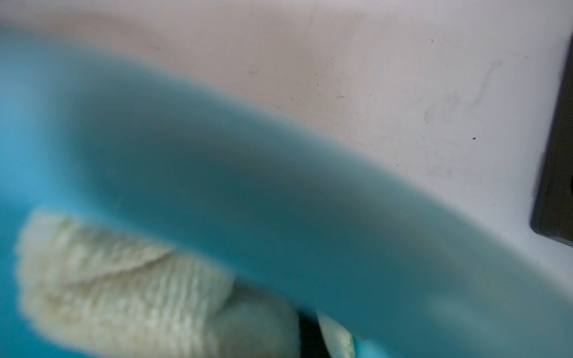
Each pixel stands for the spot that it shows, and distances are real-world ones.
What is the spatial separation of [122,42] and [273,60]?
191 mm

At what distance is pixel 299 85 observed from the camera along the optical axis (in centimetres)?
26.0

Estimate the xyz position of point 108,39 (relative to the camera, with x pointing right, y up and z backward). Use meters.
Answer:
(-0.224, 0.164, -0.259)

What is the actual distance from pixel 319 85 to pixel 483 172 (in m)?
0.220

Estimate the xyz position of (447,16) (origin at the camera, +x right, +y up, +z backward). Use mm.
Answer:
(212, 200, -271)

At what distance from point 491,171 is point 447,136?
0.064 m

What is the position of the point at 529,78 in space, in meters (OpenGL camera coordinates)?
(0.308, 0.120, -0.262)

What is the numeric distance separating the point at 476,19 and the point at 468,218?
0.244m

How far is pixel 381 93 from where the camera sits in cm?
26.0

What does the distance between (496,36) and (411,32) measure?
0.367ft

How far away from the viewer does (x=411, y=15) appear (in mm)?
271

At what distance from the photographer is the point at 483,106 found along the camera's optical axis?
259 millimetres

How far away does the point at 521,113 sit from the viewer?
0.258 meters

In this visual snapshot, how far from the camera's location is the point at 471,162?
0.827 ft

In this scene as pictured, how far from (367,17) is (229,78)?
0.196 m

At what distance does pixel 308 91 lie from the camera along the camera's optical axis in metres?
0.259

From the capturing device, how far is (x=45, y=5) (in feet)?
0.861

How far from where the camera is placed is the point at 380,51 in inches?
10.45
